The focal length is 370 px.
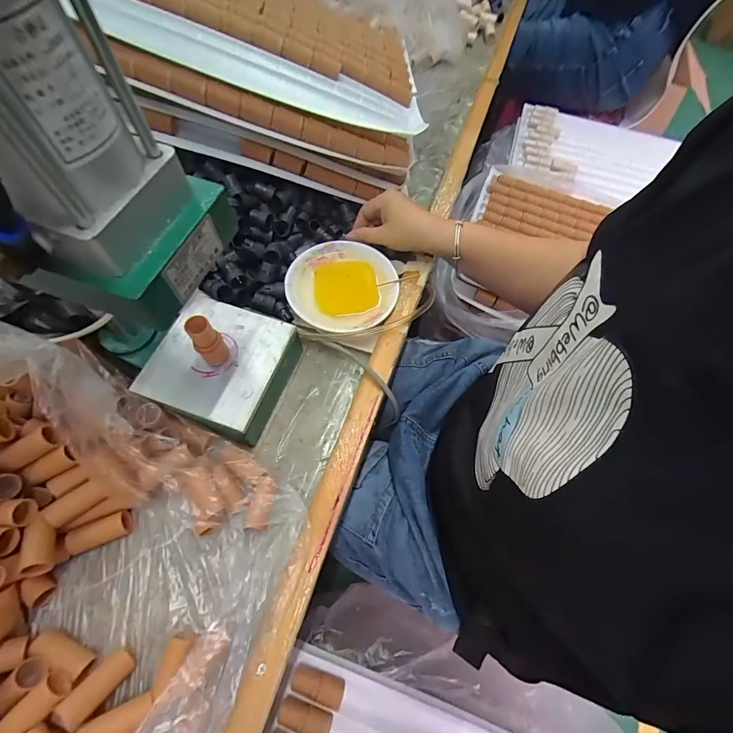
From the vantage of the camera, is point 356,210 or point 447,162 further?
point 447,162

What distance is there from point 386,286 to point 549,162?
65.7cm

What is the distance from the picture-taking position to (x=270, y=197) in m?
0.456

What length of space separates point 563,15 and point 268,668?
4.871 ft

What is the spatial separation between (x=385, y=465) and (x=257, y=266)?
292 millimetres

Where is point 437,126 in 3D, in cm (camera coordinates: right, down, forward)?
(12.6, -42.3, 64.7)

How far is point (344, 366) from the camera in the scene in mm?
423

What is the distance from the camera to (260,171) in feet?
1.467

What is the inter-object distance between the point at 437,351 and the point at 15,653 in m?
0.493

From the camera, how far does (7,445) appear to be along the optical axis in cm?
30.1

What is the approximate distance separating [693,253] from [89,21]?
29.5 centimetres

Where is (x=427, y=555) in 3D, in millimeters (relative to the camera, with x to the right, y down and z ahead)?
(67, 207, 402)

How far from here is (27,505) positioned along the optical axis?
0.977 ft

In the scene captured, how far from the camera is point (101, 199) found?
0.172 meters

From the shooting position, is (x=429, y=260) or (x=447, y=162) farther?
(x=447, y=162)

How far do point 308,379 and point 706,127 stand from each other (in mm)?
368

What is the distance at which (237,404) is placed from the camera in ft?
1.130

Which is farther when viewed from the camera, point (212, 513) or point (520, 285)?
point (520, 285)

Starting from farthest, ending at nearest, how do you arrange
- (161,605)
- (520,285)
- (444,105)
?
(444,105)
(520,285)
(161,605)

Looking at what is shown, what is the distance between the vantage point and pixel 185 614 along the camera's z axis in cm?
31.1

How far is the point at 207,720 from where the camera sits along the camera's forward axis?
247 mm

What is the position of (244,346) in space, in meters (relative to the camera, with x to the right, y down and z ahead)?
(-0.124, -0.020, 0.372)

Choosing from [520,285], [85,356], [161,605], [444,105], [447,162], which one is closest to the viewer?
[161,605]
